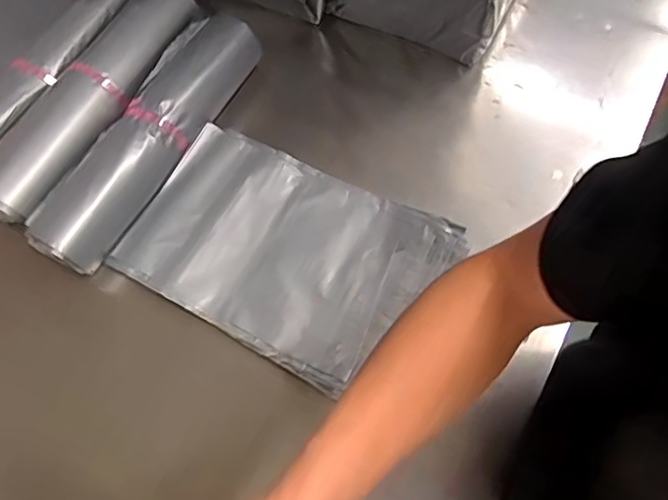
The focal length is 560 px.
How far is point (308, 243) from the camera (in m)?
0.70
